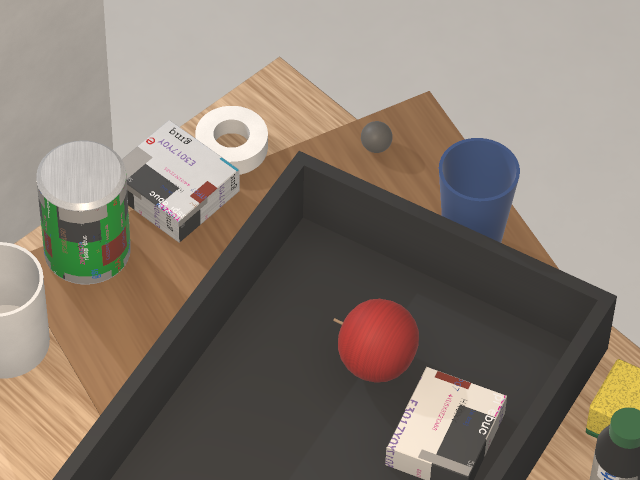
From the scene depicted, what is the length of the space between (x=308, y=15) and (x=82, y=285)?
131.2 cm

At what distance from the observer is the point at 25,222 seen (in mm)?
2882

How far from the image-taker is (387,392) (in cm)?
227.1

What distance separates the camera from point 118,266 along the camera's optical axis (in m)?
2.332

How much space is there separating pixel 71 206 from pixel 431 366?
326 millimetres

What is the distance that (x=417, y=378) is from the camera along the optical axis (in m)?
2.280

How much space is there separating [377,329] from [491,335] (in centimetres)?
12.6

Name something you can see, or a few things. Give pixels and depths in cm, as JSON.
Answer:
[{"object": "ball", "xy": [376, 137], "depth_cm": 240.8}]

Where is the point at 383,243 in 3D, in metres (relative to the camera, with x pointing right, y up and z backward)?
(0.054, -0.003, -2.345)

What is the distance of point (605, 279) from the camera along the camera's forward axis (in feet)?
10.959

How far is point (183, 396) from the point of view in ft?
7.431

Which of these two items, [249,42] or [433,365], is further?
[249,42]

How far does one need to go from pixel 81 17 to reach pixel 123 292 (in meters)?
0.478

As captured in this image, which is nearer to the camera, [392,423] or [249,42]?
[392,423]

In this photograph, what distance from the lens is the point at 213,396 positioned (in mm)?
2266

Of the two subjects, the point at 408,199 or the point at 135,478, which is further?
the point at 408,199

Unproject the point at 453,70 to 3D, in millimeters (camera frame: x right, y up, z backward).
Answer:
(172, 218, -3538)

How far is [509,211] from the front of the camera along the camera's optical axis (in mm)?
2306
